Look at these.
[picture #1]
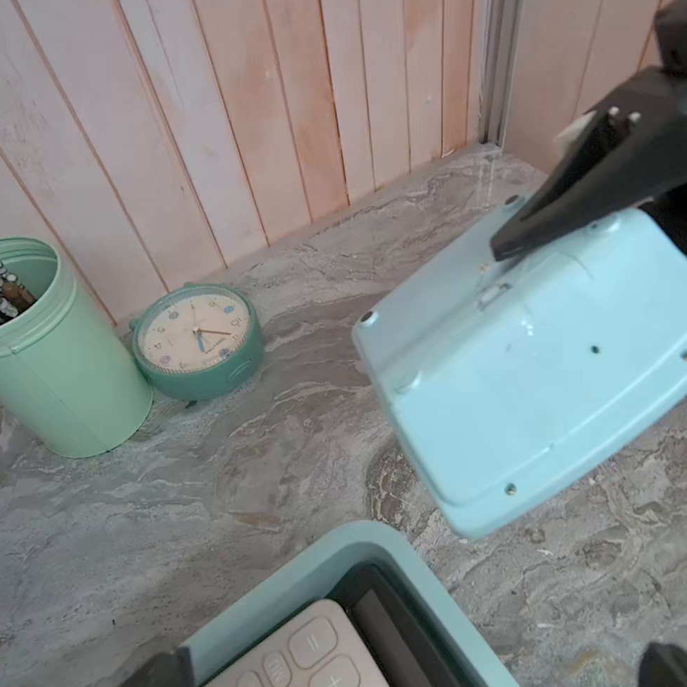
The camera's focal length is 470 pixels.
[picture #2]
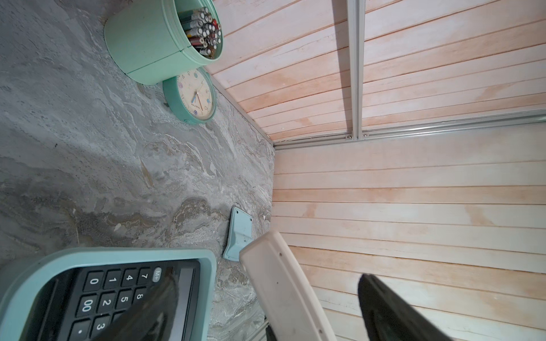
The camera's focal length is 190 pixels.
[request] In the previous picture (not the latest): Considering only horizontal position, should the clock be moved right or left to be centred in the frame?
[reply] Right.
